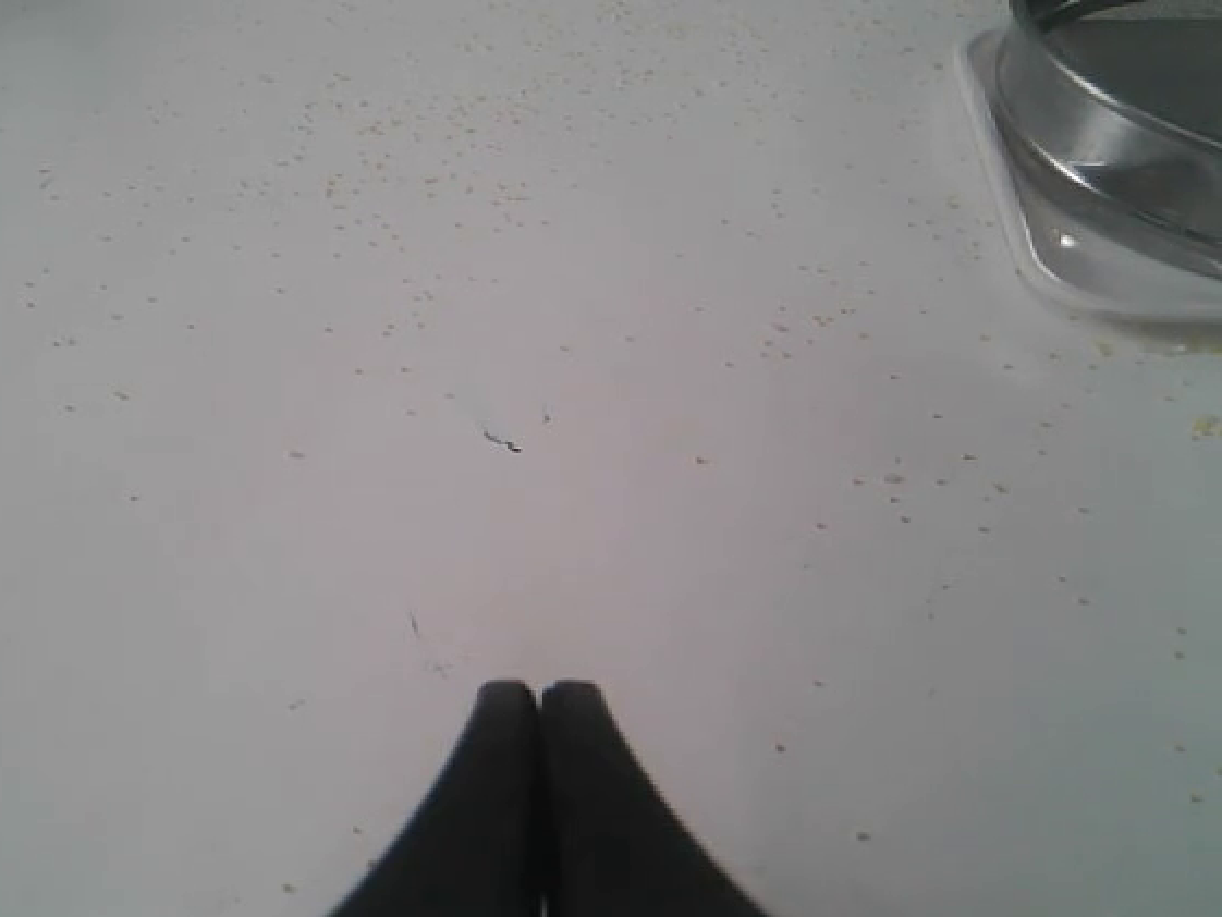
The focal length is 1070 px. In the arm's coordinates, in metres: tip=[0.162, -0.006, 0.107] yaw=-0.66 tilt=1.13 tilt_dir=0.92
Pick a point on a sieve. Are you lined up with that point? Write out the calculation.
Sieve: pixel (1135, 112)
Where the gripper would land if lowered vertically: below the image
Offset right in the image: about 0.184 m
Offset up in the image: about 0.246 m
Image right, in the arm's axes = (cos(yaw), sin(yaw)) = (cos(-0.66), sin(-0.66)) = (0.790, -0.613)
Image up, in the arm's axes = (-sin(yaw), cos(yaw)) = (0.613, 0.790)
Move = offset right * image right + offset up * image up = 0.184 * (0.790, -0.613) + 0.246 * (0.613, 0.790) = (0.296, 0.082) m
Target = tip + move = (0.162, -0.006) + (0.296, 0.082) = (0.458, 0.076) m
Length of the move = sqrt(0.296^2 + 0.082^2) = 0.307 m
Lined up (within 0.02 m)? 0.307 >= 0.02, so no
